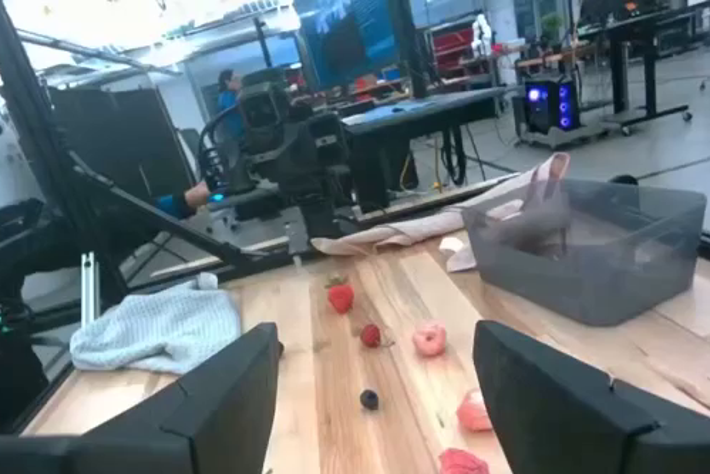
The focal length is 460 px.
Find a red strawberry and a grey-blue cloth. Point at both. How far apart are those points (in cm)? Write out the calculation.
Red strawberry: at (339, 292), depth ≈ 55.4 cm
Grey-blue cloth: at (165, 329), depth ≈ 60.5 cm
Difference in the image plane ≈ 23.3 cm
Depth difference = 60.5 − 55.4 = 5.1 cm
Total distance = √(difference in the image plane² + depth difference²) = √(23.3² + 5.1²) = 23.9 cm
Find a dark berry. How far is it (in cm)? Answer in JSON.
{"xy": [367, 397], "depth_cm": 37.7}
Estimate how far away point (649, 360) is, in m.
0.345
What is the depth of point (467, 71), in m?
4.859
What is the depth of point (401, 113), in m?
1.158
